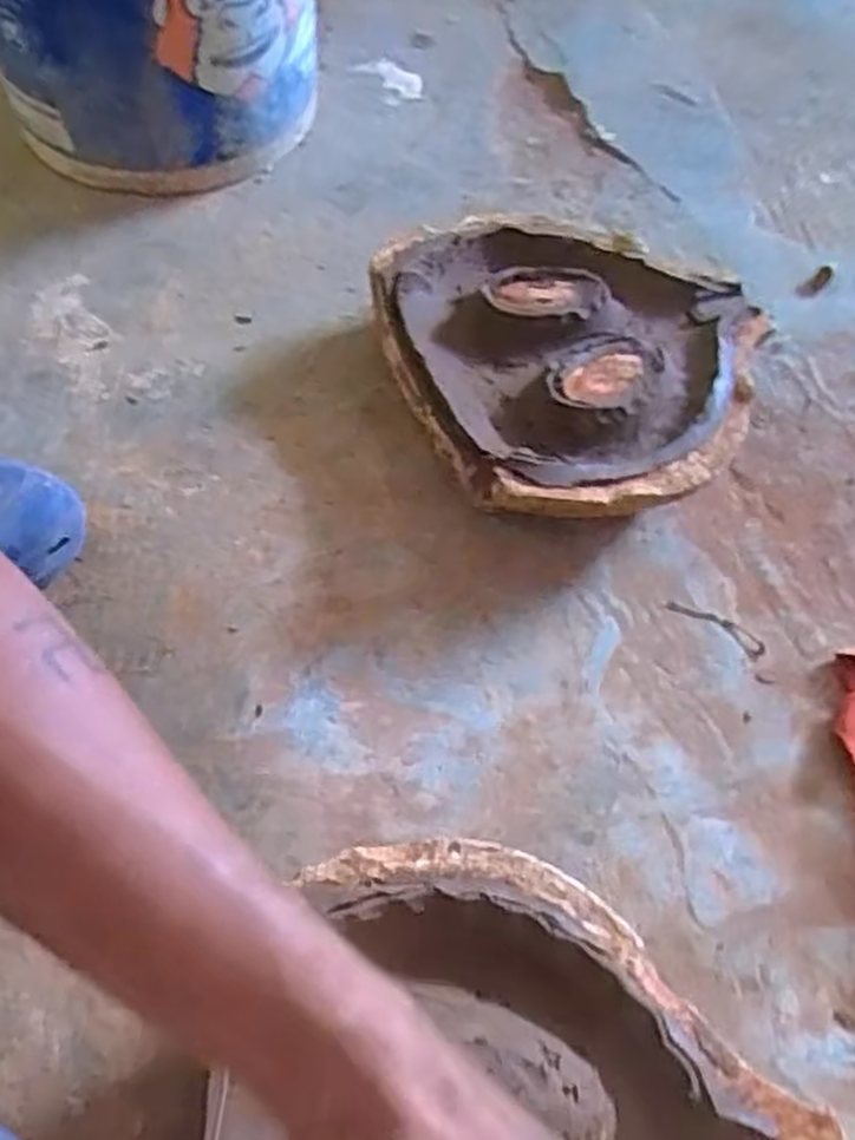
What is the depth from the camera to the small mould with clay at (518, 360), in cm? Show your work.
Edges: (376, 325), (771, 325)
Real span across the view ≈ 28.4 cm
Span in the image = 771 - 376 = 395 px
Focal length ≈ 890 px
Depth = focal length * real span / span in the image = 890 * 28.4 / 395 = 64.0 cm
